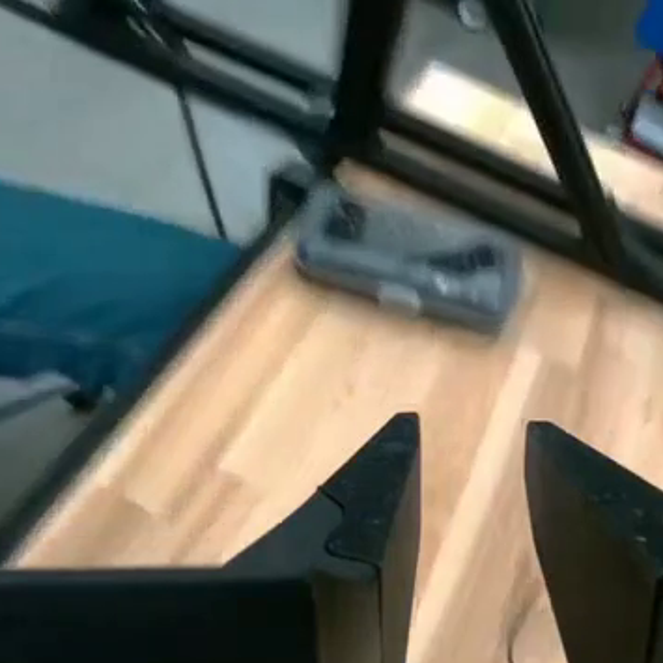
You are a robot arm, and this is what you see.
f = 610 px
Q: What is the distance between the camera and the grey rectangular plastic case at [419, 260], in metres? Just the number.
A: 0.412
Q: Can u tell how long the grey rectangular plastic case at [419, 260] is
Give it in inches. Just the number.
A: 6.2
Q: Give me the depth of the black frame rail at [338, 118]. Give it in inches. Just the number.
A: 18.2
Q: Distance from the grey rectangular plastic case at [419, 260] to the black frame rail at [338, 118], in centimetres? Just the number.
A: 14.1
